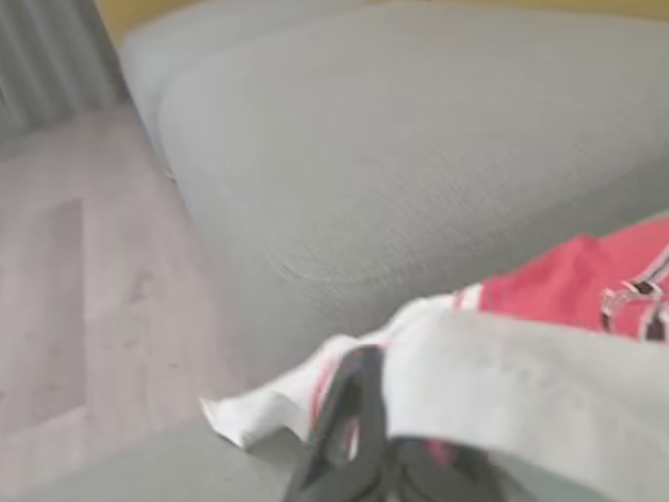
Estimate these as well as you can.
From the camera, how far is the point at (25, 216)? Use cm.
218.8 centimeters
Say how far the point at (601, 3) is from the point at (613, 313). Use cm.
87.5 centimeters
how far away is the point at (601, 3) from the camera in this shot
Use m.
1.018 meters
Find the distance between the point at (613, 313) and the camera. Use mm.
265 millimeters
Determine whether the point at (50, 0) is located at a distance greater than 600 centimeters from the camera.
no
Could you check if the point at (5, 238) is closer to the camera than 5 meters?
yes
